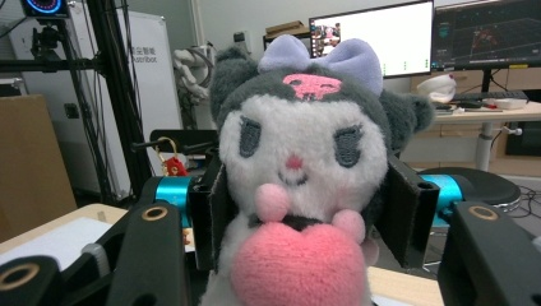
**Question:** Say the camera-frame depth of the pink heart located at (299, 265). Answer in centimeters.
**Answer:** ~5.1 centimeters

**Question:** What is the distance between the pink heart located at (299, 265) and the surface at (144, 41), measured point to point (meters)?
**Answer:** ~2.334 meters

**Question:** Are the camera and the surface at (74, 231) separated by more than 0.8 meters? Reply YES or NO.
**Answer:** NO

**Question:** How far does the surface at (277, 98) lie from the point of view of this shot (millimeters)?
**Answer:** ~70 millimeters

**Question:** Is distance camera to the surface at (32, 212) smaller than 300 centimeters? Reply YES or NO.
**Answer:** YES

